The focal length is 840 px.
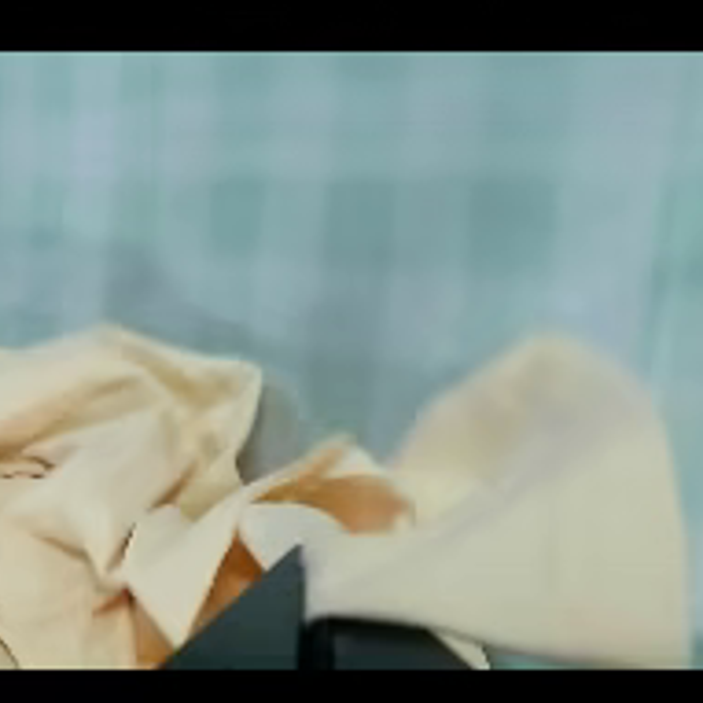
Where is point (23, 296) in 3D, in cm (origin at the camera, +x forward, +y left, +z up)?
(55.4, 21.8, 3.7)

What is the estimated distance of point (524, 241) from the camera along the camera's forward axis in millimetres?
366

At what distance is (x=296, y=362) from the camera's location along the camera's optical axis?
1.424ft

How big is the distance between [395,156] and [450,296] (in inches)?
2.75

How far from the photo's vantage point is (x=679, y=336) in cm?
33.6

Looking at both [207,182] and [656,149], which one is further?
[207,182]

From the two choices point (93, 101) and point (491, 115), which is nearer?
point (491, 115)

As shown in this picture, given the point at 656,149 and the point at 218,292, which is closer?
the point at 656,149

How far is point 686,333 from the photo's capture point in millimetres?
335

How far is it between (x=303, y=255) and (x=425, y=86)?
100mm

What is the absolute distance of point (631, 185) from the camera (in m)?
0.340

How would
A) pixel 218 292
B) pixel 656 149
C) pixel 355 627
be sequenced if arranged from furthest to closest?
pixel 218 292 → pixel 656 149 → pixel 355 627

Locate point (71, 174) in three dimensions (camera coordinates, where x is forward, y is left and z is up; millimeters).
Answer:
(527, 175, 111)

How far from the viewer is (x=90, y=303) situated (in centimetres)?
51.8

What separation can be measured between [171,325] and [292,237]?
9.8 centimetres

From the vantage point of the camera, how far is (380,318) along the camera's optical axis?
407mm

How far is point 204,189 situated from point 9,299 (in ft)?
0.616

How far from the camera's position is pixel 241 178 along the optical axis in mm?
449

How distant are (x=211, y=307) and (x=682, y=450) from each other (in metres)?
0.252

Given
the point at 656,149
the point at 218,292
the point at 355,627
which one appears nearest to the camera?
the point at 355,627

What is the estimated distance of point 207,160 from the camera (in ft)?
1.514

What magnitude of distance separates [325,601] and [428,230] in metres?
0.255

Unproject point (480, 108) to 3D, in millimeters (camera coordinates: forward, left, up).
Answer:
(371, -54, 103)
